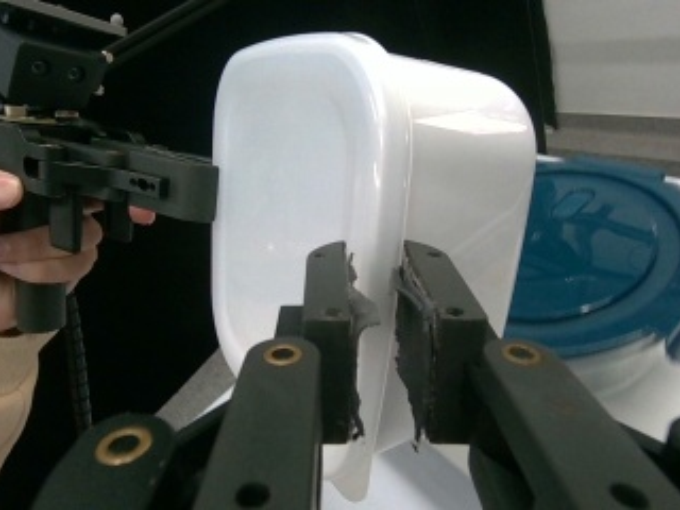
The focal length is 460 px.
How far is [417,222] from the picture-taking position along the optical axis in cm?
11.5

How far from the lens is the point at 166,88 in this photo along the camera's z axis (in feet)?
3.444

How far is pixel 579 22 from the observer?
151.0cm

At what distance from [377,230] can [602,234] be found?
0.602ft

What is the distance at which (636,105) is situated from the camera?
5.256 ft

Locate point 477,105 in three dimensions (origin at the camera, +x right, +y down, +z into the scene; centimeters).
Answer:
(3.9, -4.2, 13.1)

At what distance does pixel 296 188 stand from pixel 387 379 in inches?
2.72

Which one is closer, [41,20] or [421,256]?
[421,256]

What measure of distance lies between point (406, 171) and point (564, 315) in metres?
0.148

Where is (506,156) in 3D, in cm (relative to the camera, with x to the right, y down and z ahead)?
(5.0, -3.0, 13.8)

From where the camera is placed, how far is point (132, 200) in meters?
0.190

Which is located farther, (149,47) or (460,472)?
(149,47)

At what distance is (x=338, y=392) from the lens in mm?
77

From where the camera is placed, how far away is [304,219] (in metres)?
0.142

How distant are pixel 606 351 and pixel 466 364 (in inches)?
5.88

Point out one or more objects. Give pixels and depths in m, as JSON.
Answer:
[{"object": "blue clip lid", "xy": [596, 264], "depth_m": 0.224}]

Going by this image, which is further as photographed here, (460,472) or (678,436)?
(460,472)

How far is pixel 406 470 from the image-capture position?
18.06 inches
